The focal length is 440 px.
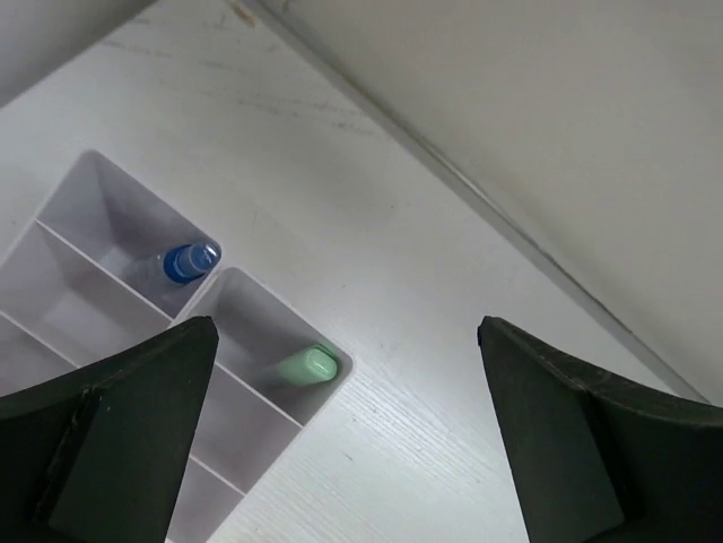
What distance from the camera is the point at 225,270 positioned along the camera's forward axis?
0.249 m

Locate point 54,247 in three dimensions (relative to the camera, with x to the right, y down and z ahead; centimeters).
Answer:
(-18.2, -1.8, 25.7)

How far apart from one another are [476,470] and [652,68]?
348 mm

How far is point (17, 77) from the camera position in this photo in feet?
1.229

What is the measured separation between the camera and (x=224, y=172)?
39.4cm

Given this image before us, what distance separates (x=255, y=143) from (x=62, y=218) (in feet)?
0.623

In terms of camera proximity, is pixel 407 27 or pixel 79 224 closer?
pixel 79 224

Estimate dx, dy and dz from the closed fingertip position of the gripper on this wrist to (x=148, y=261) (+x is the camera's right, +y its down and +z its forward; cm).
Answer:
(-14.1, -2.7, 14.9)

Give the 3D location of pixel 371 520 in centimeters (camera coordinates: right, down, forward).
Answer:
(0.5, 20.3, 36.8)

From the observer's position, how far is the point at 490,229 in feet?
1.538

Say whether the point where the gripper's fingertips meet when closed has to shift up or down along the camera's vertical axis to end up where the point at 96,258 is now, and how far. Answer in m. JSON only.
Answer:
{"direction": "up", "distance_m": 0.031}

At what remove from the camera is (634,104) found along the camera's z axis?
12.48 inches

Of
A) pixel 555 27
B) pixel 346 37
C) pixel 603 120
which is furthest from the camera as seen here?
pixel 346 37

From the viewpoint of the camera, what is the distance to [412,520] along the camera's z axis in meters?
0.378

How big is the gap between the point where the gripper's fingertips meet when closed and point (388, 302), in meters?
0.267

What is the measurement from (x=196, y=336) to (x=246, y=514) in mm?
269

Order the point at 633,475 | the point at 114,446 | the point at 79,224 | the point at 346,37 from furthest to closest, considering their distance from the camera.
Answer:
the point at 346,37 > the point at 79,224 > the point at 114,446 > the point at 633,475

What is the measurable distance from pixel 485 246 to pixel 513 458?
36.1 cm

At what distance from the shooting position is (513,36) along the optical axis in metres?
0.335

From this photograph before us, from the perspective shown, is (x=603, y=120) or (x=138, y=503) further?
(x=603, y=120)

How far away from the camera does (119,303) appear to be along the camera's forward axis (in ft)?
0.965

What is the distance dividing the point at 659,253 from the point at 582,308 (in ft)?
0.329

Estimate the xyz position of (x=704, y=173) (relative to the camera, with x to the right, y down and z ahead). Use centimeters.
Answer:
(25.1, -7.7, 32.3)

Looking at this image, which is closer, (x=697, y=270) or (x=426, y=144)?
(x=697, y=270)

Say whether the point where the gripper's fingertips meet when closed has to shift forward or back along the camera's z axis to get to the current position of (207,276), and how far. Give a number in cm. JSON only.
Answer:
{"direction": "forward", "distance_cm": 9.8}

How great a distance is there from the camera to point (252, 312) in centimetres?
29.3

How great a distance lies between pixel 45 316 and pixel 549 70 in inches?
16.60
